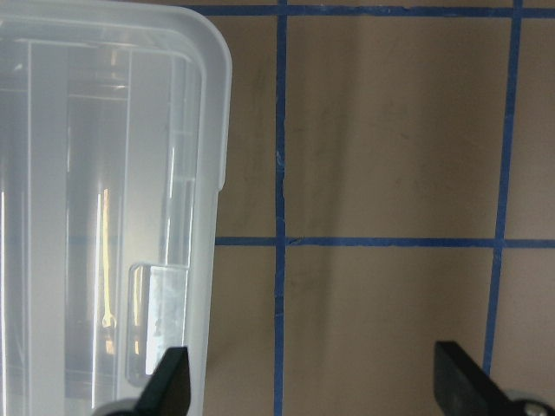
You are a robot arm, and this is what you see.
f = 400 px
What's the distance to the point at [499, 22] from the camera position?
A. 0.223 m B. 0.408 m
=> B.
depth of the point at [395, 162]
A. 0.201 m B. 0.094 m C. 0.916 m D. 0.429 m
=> D.
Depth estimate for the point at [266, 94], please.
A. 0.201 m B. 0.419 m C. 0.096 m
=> B.
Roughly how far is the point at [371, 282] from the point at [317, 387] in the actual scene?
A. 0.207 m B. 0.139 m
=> B.
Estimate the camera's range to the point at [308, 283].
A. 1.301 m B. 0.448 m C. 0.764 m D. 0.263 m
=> B.
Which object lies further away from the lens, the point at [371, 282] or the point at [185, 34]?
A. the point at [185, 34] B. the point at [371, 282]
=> B.
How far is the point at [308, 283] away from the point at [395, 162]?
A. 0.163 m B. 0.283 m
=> A.
